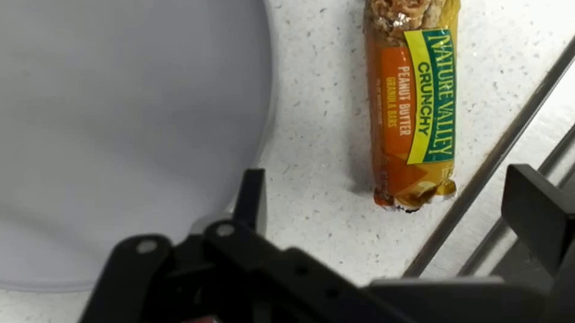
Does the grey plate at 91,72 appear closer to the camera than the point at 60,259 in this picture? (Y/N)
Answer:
Y.
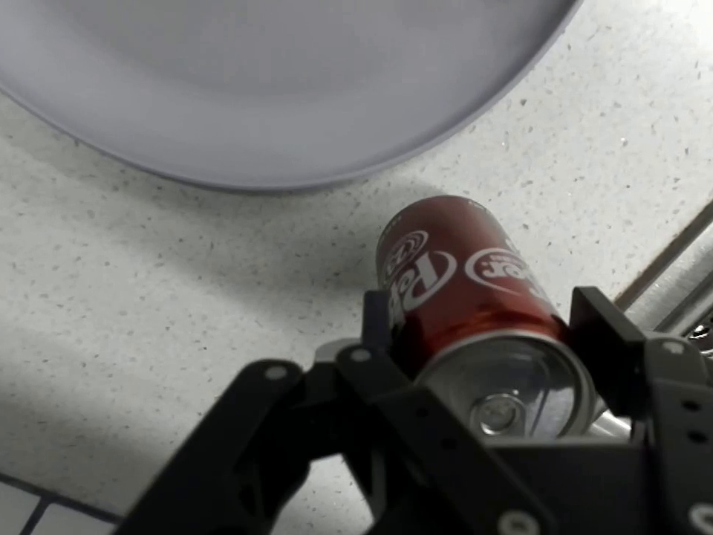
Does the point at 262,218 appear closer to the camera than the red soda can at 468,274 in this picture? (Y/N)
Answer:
N.
